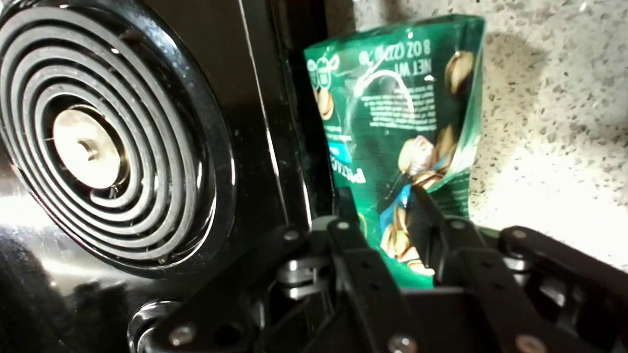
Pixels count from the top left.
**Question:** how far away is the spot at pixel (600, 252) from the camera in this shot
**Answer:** 22.2 cm

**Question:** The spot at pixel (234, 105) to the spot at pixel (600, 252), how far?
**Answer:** 23.9 cm

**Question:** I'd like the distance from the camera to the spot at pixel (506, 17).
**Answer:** 19.2 cm

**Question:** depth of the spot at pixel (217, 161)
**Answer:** 22.7 cm

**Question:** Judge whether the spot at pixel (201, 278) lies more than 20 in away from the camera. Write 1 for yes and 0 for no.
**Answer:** 0

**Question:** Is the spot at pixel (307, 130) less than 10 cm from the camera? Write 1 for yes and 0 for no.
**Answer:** 0

